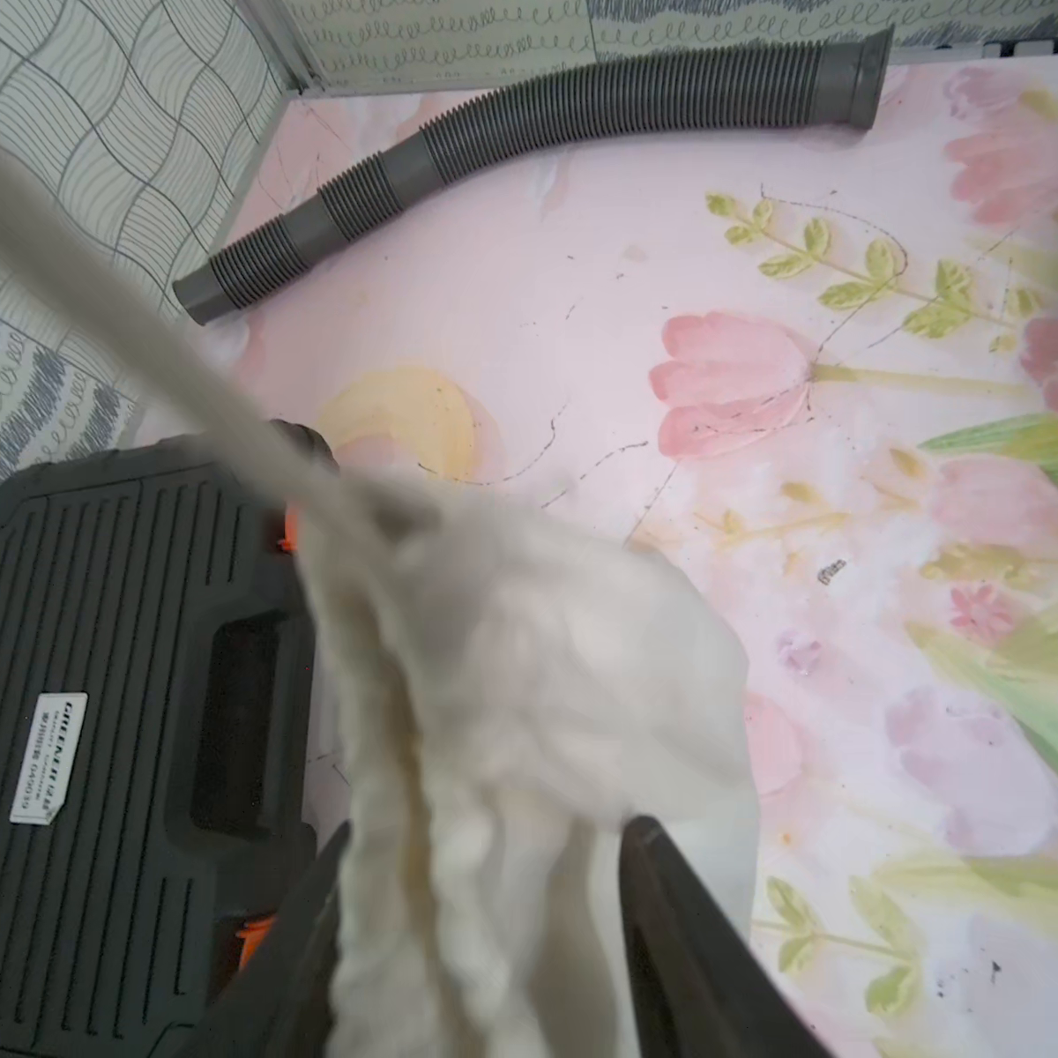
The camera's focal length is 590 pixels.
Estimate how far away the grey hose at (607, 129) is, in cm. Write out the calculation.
Real size: about 48.9 cm
Edge pixels: (242, 237), (889, 47)
Apparent size = sqrt((889 - 242)^2 + (237 - 47)^2) = 674 px
Distance from the camera = focal length * real size / apparent size = 590 * 48.9 / 674 = 42.8 cm
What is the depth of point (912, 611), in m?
0.318
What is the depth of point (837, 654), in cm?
32.2
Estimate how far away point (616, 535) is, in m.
0.380
